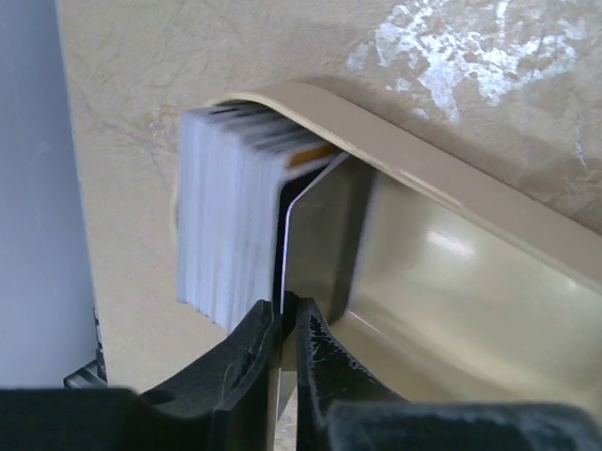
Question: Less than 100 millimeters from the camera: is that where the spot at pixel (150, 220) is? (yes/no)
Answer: no

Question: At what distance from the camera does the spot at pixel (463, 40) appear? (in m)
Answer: 0.155 meters

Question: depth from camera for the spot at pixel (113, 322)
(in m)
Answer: 0.367 meters

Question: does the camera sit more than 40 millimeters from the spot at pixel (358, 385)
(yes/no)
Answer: yes

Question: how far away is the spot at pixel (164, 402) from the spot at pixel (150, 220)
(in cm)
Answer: 23.7 centimeters

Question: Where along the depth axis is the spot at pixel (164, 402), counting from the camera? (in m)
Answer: 0.066 meters

